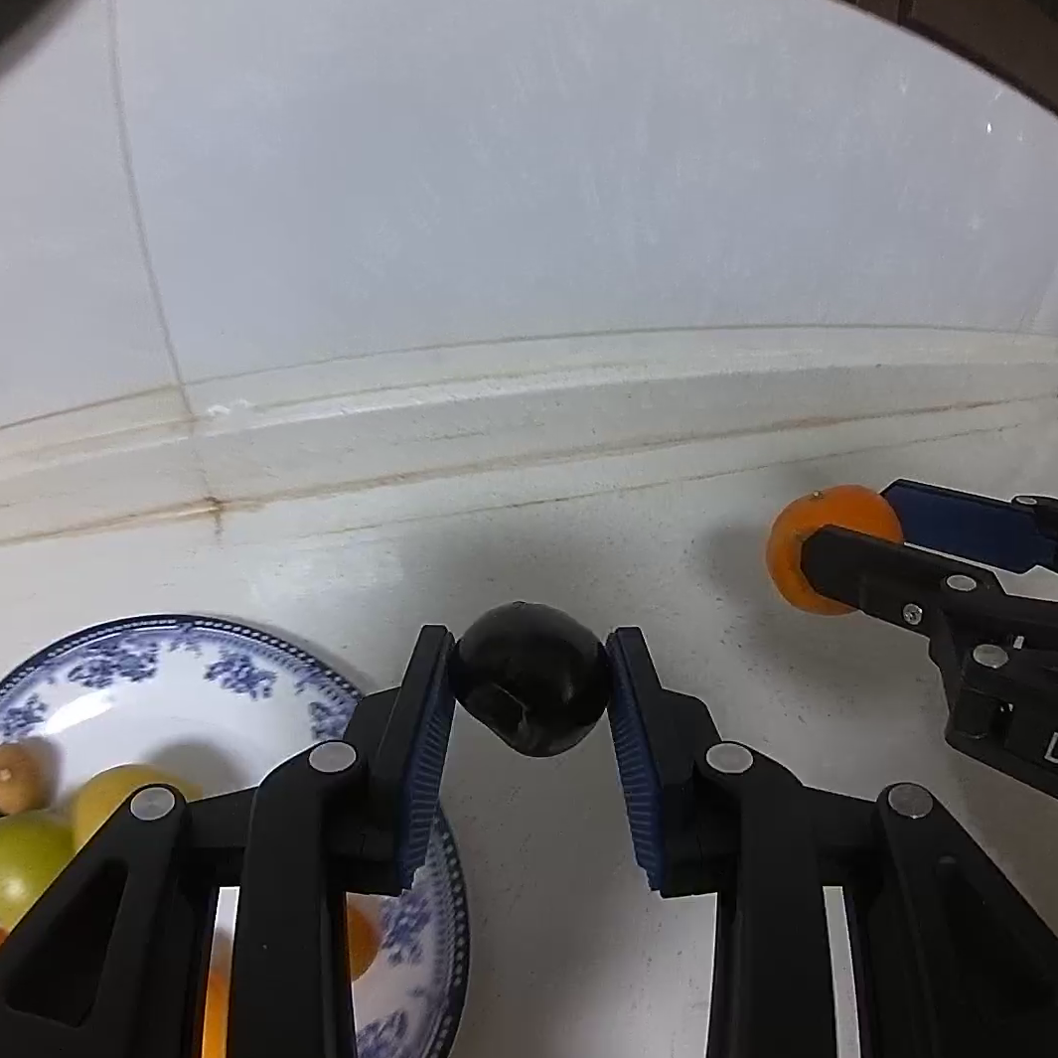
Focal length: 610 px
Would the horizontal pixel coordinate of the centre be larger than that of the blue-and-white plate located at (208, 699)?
Yes
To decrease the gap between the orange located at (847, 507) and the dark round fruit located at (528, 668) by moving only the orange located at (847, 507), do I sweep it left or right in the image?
Left
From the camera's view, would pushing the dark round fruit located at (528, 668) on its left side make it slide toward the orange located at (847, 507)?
Yes
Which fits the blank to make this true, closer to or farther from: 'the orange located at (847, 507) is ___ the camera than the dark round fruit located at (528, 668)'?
Farther from
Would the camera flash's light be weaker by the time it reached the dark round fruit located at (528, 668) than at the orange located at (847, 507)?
No
